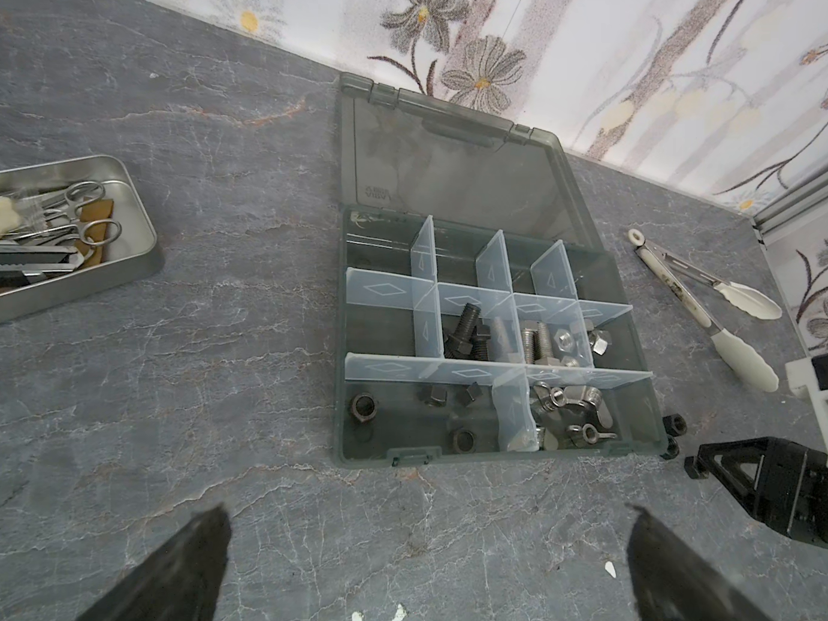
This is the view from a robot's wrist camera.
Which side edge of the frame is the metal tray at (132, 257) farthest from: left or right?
right
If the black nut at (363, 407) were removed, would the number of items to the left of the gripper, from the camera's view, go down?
yes
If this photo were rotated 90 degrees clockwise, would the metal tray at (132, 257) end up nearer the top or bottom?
top
